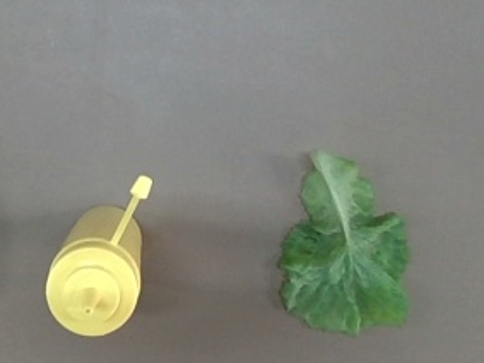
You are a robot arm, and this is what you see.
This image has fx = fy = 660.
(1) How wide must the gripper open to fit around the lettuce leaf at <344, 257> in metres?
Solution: 0.107
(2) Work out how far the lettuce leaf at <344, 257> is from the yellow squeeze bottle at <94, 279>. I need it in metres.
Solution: 0.250
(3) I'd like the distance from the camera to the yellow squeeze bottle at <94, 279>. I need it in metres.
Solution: 0.429
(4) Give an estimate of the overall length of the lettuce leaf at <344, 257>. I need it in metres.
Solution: 0.152
